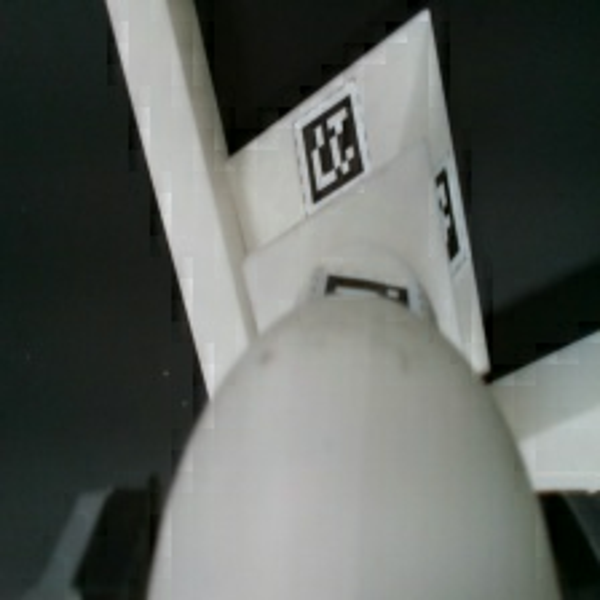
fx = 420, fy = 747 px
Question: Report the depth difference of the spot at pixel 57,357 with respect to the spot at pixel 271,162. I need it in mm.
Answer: 38

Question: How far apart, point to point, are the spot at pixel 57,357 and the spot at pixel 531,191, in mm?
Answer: 220

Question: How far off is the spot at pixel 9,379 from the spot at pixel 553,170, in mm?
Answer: 257

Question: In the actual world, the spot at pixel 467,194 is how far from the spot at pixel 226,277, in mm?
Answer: 100

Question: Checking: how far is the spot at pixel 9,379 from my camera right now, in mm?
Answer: 212

